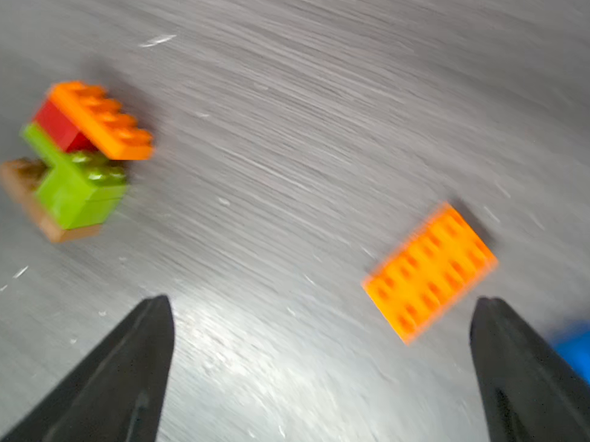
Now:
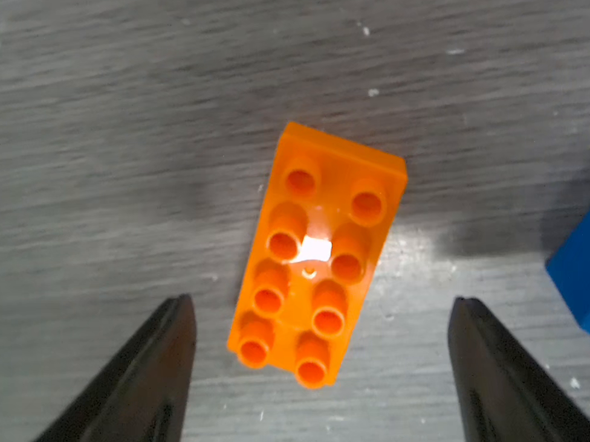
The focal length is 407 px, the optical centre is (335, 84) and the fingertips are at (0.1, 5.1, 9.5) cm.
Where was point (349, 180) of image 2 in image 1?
[466, 246]
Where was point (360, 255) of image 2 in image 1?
[457, 281]
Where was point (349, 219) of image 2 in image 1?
[463, 261]
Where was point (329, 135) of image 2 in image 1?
[466, 223]
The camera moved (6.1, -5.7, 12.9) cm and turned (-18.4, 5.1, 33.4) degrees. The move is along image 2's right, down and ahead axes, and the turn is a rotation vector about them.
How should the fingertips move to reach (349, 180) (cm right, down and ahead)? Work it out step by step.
Same point in image 1: (466, 246)
Lens distortion: small, but non-square pixels can throw off triangulation
Depth by eye ≈ 9.6 cm
Right of the camera ≈ 0.3 cm
Down from the camera ≈ 2.1 cm
Offset = (right, down, depth) − fingertips = (0.3, 2.1, 9.6) − (0.1, 5.1, 9.5) = (0.2, -3.0, 0.1) cm
Between the fingers? no
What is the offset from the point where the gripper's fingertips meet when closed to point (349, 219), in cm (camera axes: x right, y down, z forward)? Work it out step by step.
Same point in image 1: (463, 261)
Lens distortion: small, but non-square pixels can throw off triangulation
Depth by eye ≈ 9.8 cm
Right of the camera ≈ 0.3 cm
Down from the camera ≈ 3.0 cm
Offset = (right, down, depth) − fingertips = (0.3, 3.0, 9.8) − (0.1, 5.1, 9.5) = (0.2, -2.1, 0.3) cm
Between the fingers? maybe
